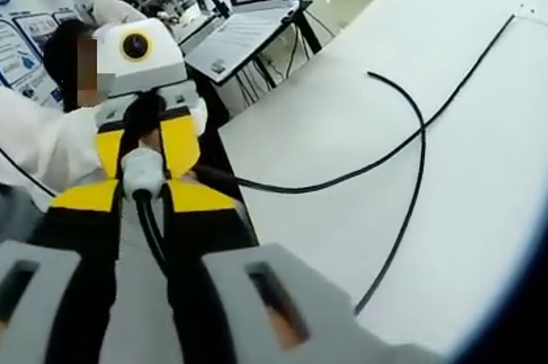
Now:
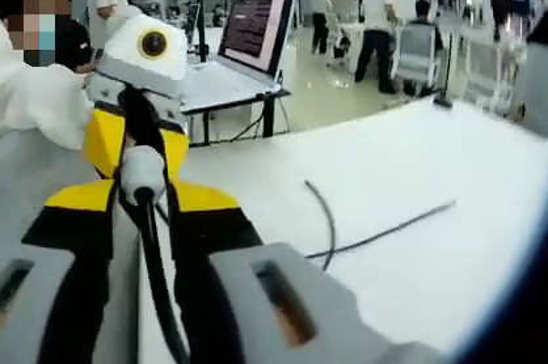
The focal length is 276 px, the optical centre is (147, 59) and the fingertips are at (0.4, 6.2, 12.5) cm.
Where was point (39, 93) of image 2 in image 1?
[84, 137]
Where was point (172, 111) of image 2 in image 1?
[182, 95]
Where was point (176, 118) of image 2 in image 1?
[186, 100]
